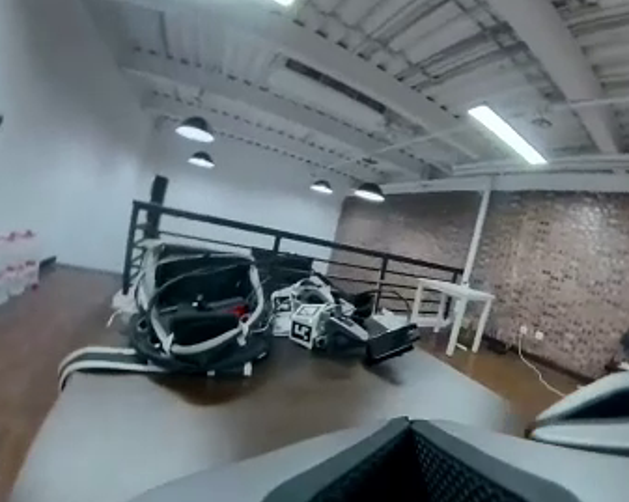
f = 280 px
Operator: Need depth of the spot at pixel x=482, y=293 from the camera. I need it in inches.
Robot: Measured from the camera, the spot at pixel x=482, y=293 is 107.5 inches away.
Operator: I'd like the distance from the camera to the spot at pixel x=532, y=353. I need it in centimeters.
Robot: In camera coordinates, the spot at pixel x=532, y=353 has a depth of 252.5 centimeters.
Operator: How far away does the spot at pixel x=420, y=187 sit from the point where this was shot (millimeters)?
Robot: The spot at pixel x=420, y=187 has a depth from the camera of 4924 millimeters.
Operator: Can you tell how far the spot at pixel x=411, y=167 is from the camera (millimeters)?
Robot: The range from the camera to the spot at pixel x=411, y=167 is 4743 millimeters.
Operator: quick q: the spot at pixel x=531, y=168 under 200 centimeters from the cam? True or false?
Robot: False
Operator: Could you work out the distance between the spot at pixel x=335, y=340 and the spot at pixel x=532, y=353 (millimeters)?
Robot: The distance separating the spot at pixel x=335, y=340 and the spot at pixel x=532, y=353 is roughly 3278 millimeters.
